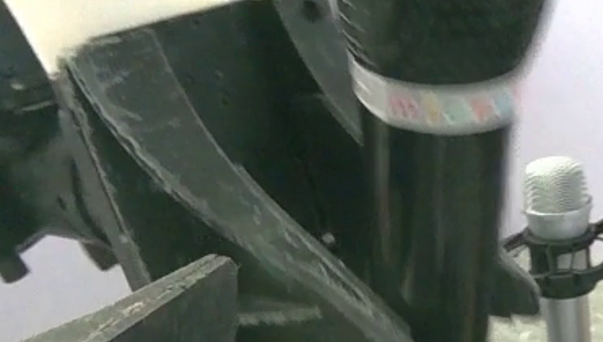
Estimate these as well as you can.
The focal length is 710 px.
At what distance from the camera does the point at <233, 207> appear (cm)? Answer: Seen from the camera, the point at <233, 207> lies at a depth of 18.2 cm.
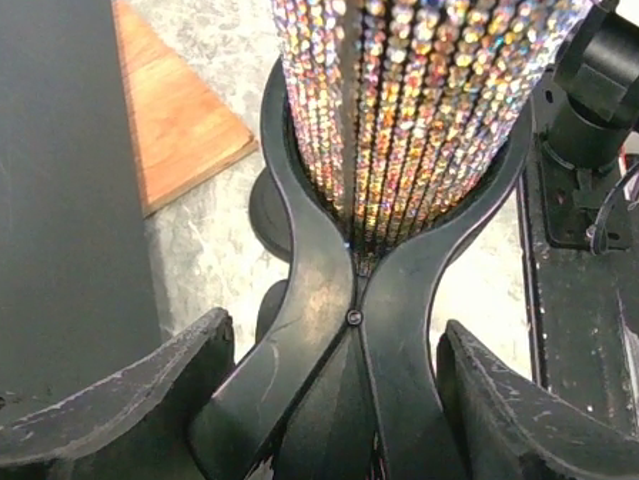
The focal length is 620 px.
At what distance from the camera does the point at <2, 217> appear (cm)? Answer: Seen from the camera, the point at <2, 217> lies at a depth of 32.5 cm.
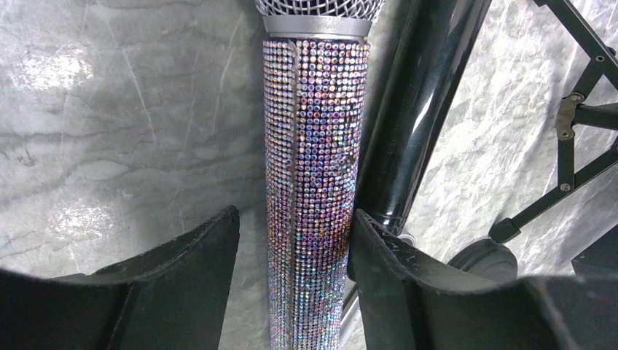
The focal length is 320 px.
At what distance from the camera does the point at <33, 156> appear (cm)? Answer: Seen from the camera, the point at <33, 156> lies at a depth of 10.9 cm.
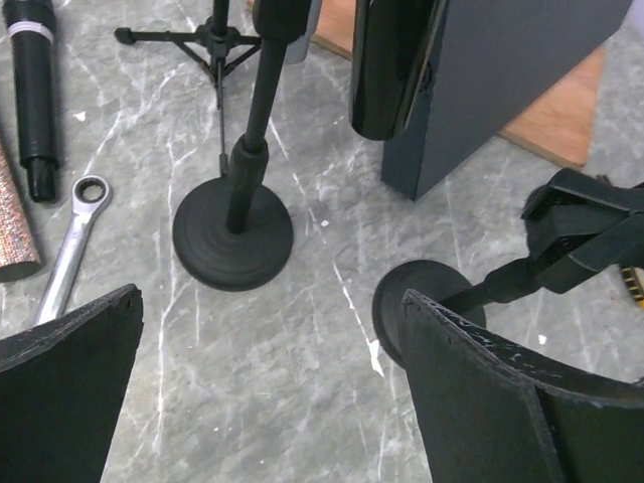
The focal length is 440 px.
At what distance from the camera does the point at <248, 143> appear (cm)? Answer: Seen from the camera, the point at <248, 143> lies at a depth of 25.9 cm.
